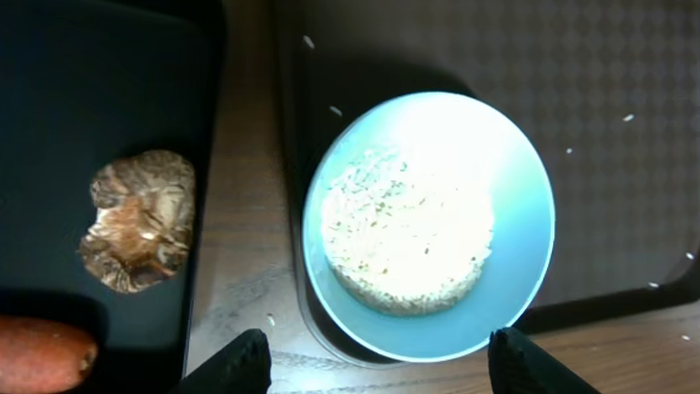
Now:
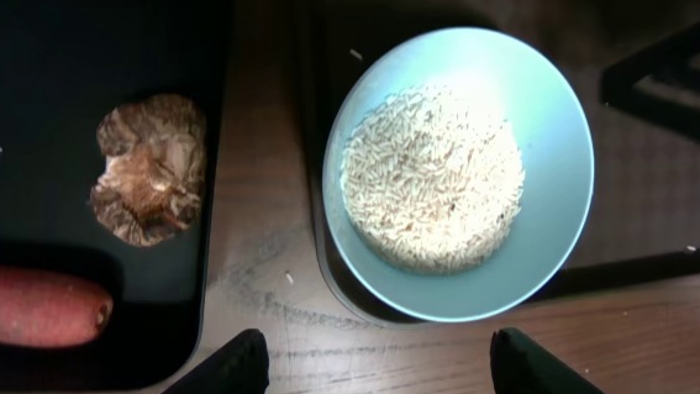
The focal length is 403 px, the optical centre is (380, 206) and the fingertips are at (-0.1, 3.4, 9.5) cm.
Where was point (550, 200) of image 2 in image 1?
[517, 243]
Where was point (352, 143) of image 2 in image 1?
[332, 193]
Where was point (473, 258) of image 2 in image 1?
[447, 299]
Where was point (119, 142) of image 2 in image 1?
[111, 195]
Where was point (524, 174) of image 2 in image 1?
[493, 219]
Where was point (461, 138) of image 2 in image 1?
[434, 187]
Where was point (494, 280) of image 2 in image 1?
[467, 320]
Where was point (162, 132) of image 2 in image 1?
[152, 185]
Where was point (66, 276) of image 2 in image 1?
[52, 323]
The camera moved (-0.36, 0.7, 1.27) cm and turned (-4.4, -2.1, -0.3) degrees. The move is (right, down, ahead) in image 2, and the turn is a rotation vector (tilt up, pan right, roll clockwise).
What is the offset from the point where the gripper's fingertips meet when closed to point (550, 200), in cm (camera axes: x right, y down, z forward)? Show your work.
In image 1: (517, 243)
Lens distortion: small
Without the rotation = (517, 243) rotated by (4.4, 2.1, 0.3) degrees = (533, 213)
Shift in x = 533 - 550 = -17 px
Pixels from centre = 533 - 380 = 153 px
Depth = (focal length * move right - pixels from centre * move ahead) / shift = (403 * (-0.36) - 153 * 1.27) / (-17) = (-145.08 - 194.31) / (-17) = -339.39 / (-17) = 20.0 cm
Right of the camera = (x - centre x) * depth / focal length = (550 - 380) * 20.0 / 403 = 8.4 cm
Down from the camera = (y - centre y) * depth / focal length = (200 - 206) * 20.0 / 403 = -0.3 cm
From the fingertips = (right, down, depth) - fingertips = (8.4, -0.3, 20.0) - (-0.1, 3.4, 9.5) = (8.5, -3.7, 10.5) cm
Would closing now pinch that exact spot? no
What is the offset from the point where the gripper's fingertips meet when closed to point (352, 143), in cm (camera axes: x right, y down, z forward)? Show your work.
In image 1: (332, 193)
Lens distortion: small
Without the rotation = (332, 193) rotated by (4.4, 2.1, 0.3) degrees = (347, 162)
Shift in y = 162 - 143 = 19 px
Pixels from centre = 162 - 206 = -44 px
Depth = (focal length * move down - pixels from centre * move ahead) / shift = (403 * 0.7 - (-44) * 1.27) / 19 = (282.1 - (-55.88)) / 19 = 337.98 / 19 = 17.8 cm
Right of the camera = (x - centre x) * depth / focal length = (352 - 380) * 17.8 / 403 = -1.2 cm
Down from the camera = (y - centre y) * depth / focal length = (143 - 206) * 17.8 / 403 = -2.8 cm
From the fingertips = (right, down, depth) - fingertips = (-1.2, -2.8, 17.8) - (-0.1, 3.4, 9.5) = (-1.1, -6.2, 8.3) cm
Would closing now pinch that exact spot? no
